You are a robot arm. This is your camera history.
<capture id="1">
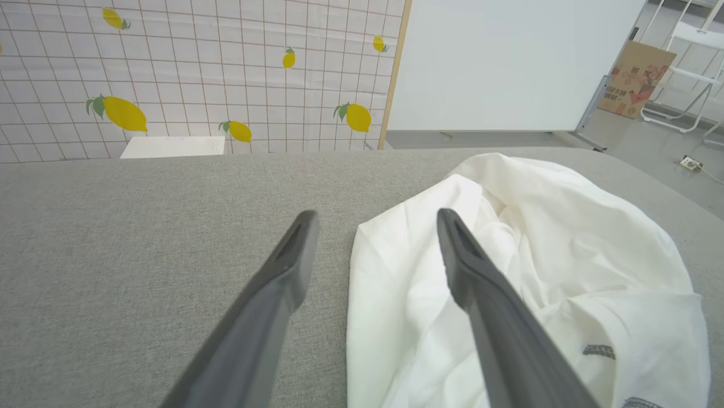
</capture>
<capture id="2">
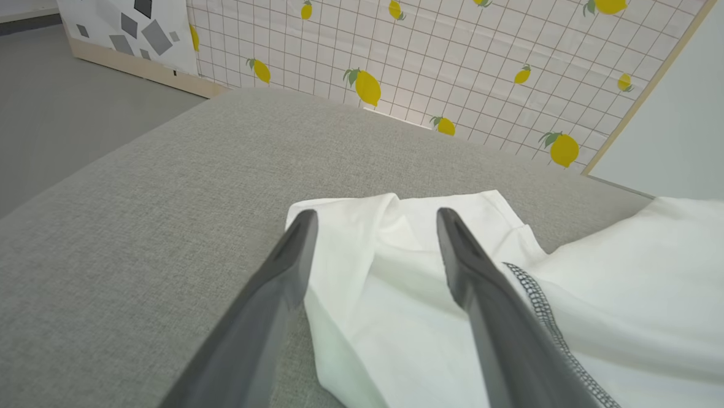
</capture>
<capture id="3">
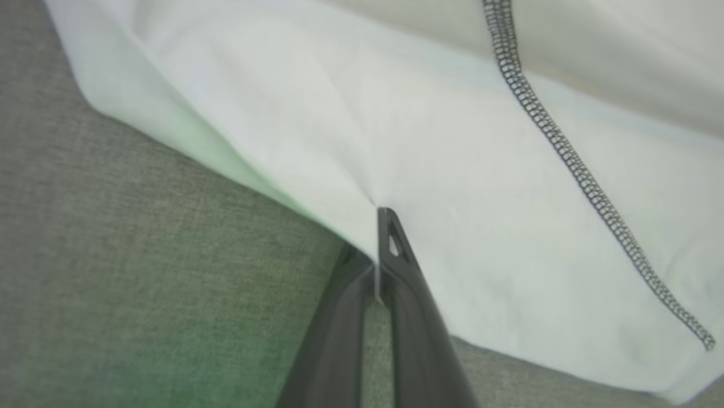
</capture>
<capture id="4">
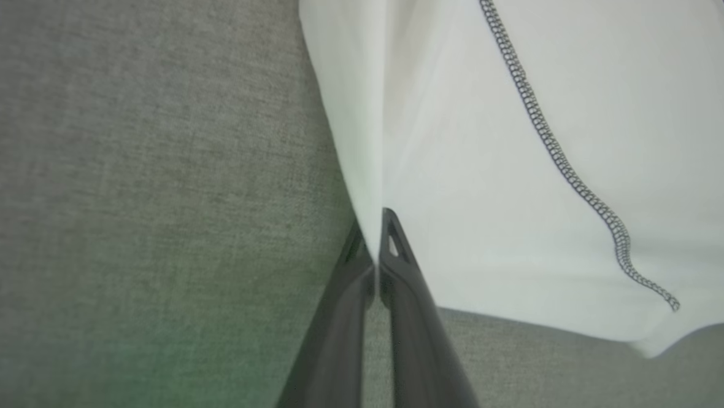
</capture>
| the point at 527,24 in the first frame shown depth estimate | 109.5 cm. |
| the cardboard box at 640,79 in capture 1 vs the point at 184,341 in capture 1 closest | The point at 184,341 in capture 1. |
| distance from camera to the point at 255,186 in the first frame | 30.1 cm. |
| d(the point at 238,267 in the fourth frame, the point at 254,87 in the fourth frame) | 5.6 cm. |
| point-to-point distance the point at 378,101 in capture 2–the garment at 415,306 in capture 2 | 80.4 cm. |
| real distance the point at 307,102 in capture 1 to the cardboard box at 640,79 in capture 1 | 235.6 cm. |
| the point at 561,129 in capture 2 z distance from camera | 80.4 cm. |
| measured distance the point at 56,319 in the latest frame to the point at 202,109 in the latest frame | 6.9 cm. |
